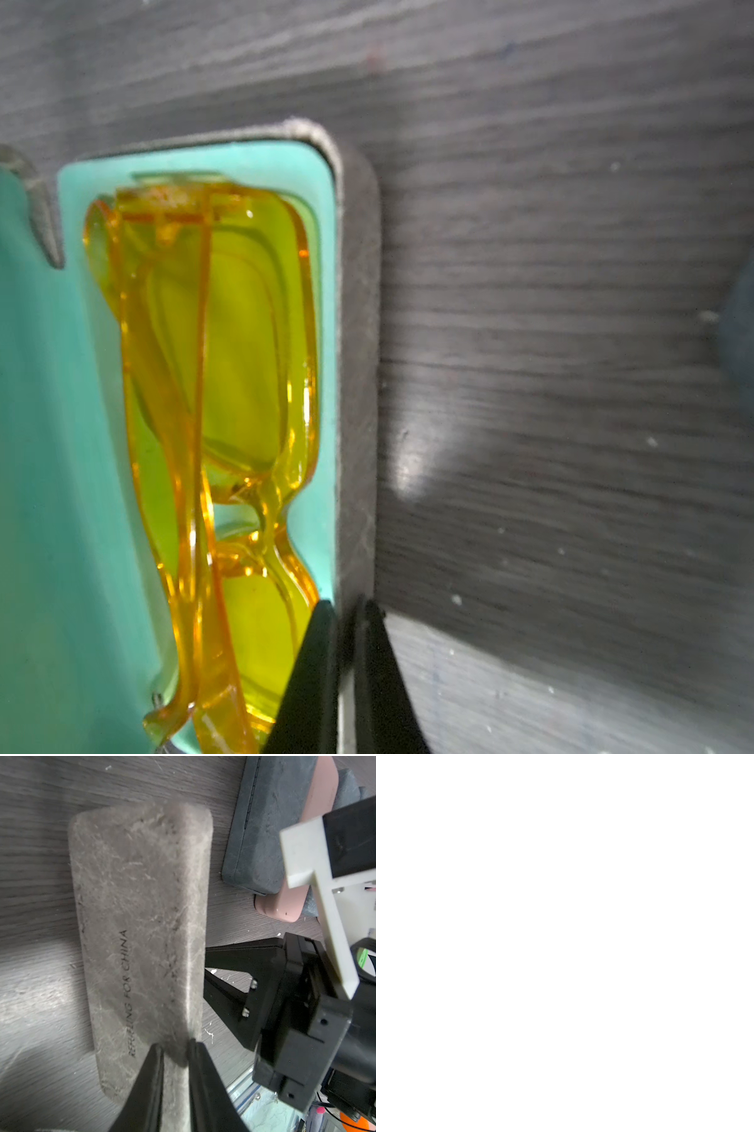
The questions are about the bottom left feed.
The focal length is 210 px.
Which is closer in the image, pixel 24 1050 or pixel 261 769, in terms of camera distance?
pixel 24 1050

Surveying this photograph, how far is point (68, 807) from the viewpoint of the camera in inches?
4.15

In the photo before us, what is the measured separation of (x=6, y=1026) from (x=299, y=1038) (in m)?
0.154

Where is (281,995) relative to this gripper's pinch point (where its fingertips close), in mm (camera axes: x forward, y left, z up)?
(28, -59, 20)

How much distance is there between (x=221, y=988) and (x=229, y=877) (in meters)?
0.094

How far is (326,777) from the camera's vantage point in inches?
8.74

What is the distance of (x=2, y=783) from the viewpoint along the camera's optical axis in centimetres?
8.7

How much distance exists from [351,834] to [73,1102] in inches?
9.15

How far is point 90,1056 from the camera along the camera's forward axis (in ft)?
0.506

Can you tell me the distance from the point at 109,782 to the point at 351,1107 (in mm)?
512

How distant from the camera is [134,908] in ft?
0.265

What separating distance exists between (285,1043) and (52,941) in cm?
13.4

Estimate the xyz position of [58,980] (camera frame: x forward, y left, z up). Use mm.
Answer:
(125, 80, -21)

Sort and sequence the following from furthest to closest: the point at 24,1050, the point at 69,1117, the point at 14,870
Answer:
the point at 69,1117, the point at 24,1050, the point at 14,870

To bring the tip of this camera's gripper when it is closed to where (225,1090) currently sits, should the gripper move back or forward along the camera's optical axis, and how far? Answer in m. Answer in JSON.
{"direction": "back", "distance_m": 0.025}

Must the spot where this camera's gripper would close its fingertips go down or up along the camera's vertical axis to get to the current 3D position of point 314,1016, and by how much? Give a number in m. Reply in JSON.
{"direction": "up", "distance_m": 0.018}

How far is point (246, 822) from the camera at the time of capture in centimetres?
18.0

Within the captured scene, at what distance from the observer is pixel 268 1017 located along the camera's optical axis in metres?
0.131

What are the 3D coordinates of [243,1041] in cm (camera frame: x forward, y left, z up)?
(14.1, -3.5, -5.9)

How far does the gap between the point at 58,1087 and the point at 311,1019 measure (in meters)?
0.165

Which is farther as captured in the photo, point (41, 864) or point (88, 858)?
point (41, 864)

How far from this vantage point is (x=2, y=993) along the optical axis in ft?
0.352

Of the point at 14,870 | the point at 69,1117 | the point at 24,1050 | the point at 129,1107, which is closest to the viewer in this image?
the point at 129,1107

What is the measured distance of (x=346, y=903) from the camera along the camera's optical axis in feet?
0.381

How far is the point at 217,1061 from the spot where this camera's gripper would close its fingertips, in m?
0.216

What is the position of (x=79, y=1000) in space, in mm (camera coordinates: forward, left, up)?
(137, 73, -35)
